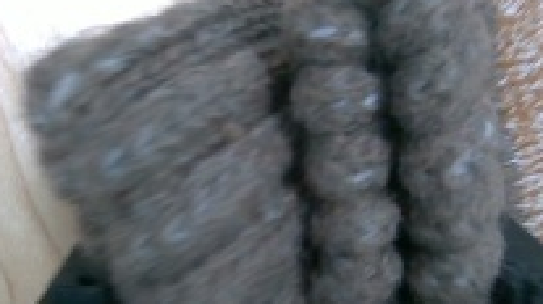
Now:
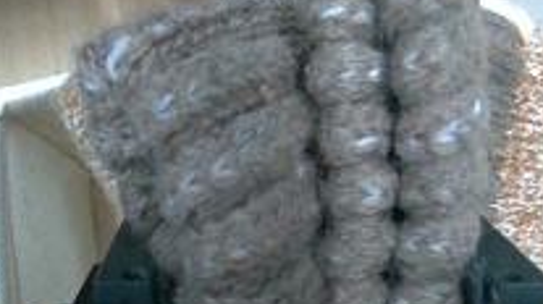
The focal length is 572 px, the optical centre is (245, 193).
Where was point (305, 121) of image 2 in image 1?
moved
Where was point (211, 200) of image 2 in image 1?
moved
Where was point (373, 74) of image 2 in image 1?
moved
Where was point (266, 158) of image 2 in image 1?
moved
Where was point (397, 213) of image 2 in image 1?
moved
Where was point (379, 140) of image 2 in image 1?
moved
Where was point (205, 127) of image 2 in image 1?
moved
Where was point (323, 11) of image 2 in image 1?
moved
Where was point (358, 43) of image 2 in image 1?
moved
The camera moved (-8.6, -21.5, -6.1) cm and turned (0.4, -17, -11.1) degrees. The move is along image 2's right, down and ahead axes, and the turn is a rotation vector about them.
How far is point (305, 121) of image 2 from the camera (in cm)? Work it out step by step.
Match in image 1: it moved, so can't triangulate
Depth ~ 7.9 cm
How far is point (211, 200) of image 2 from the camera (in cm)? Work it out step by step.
Match in image 1: it moved, so can't triangulate
Depth ~ 7.3 cm
